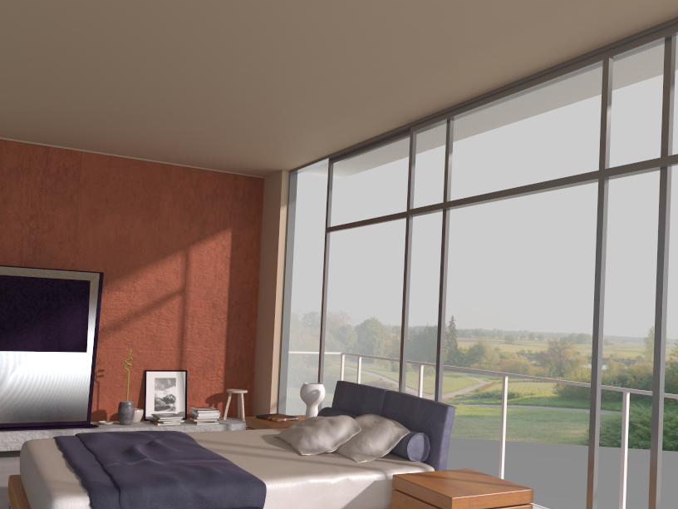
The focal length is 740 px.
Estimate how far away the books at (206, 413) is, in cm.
816.5
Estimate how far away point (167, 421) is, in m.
7.97
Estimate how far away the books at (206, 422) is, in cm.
816.2
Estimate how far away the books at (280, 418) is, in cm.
657.2
